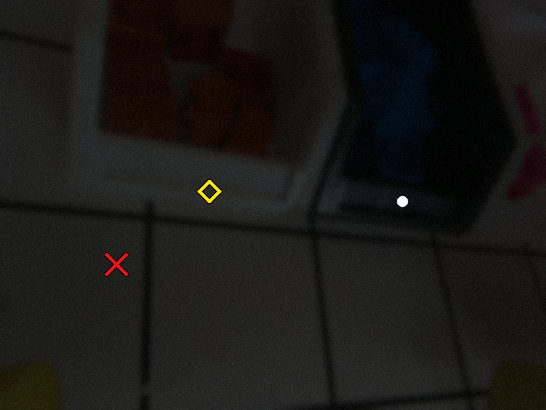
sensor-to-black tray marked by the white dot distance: 260 mm.
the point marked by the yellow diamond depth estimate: 213 mm.
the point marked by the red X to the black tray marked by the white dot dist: 164 mm.
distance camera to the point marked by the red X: 213 mm.
